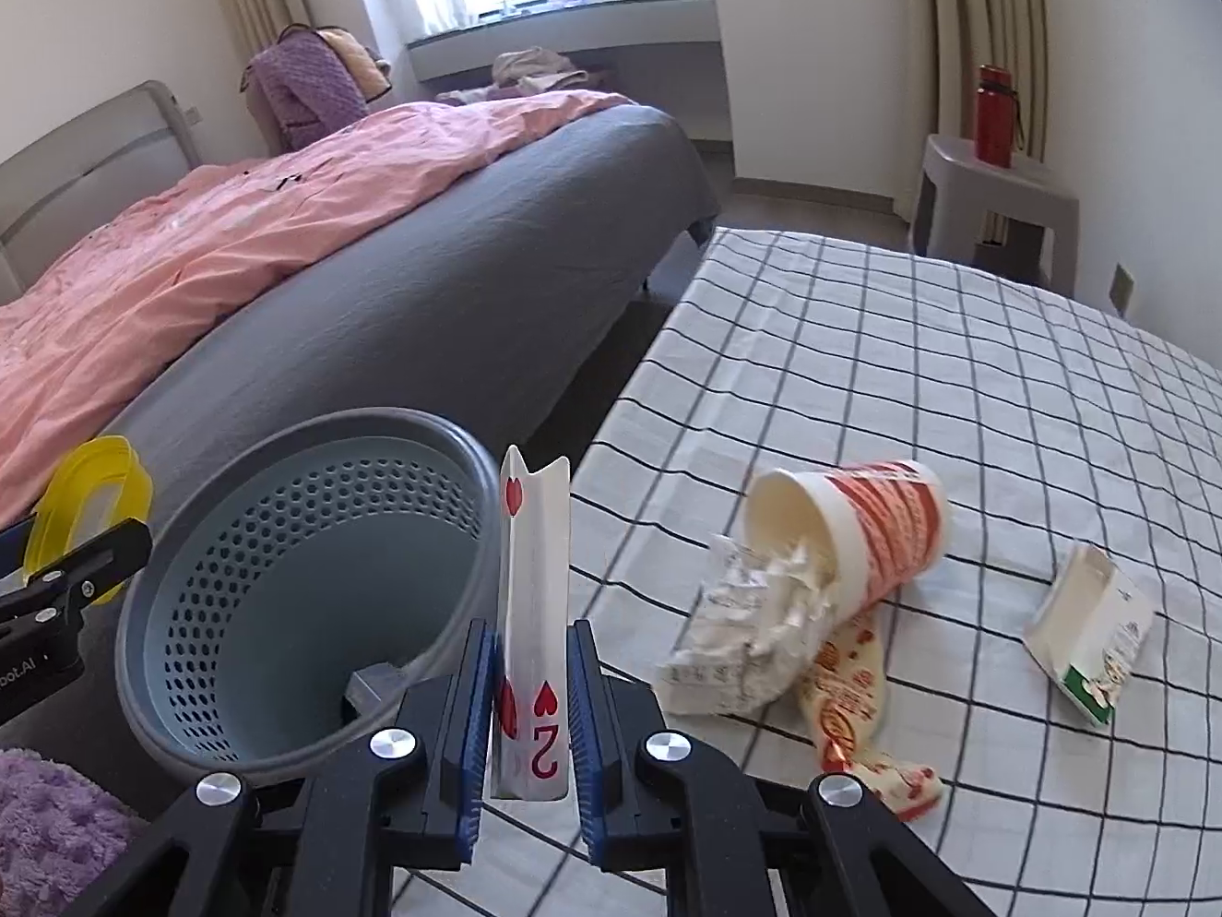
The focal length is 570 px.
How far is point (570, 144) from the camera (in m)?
0.776
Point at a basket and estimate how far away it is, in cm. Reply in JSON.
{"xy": [306, 579], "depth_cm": 44.1}
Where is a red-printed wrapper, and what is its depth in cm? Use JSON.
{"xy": [853, 698], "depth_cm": 18.5}
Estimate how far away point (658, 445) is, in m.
0.320
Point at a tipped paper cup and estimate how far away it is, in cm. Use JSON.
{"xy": [870, 531], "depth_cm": 18.6}
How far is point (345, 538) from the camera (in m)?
0.441
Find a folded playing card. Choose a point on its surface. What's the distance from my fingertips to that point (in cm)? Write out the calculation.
Where the fingertips would meet: pixel (534, 651), depth ≈ 12.9 cm
Folded playing card: pixel (532, 606), depth ≈ 12.3 cm
Forward = object depth − fingertip depth = 12.3 − 12.9 = -0.6 cm
Right of the fingertips ≈ -0.1 cm
Down from the fingertips ≈ -1.2 cm
Total distance = √(forward² + right² + down²) = √((-0.6)² + (-0.1)² + (-1.2)²) = 1.3 cm
